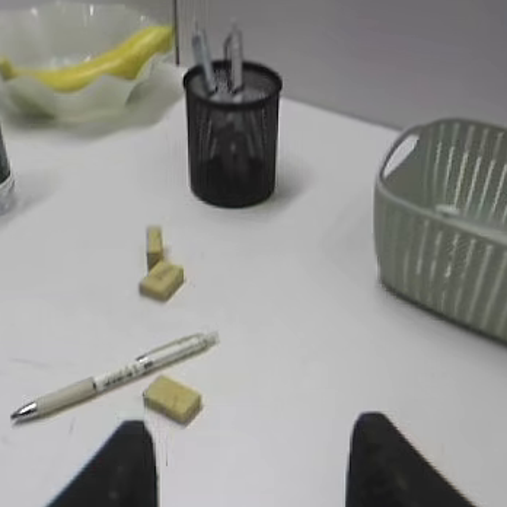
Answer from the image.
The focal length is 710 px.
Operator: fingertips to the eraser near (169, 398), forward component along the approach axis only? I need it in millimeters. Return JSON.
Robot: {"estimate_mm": 290}
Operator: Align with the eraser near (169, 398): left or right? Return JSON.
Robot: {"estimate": "left"}
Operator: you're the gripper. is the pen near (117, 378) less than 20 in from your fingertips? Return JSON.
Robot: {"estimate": true}
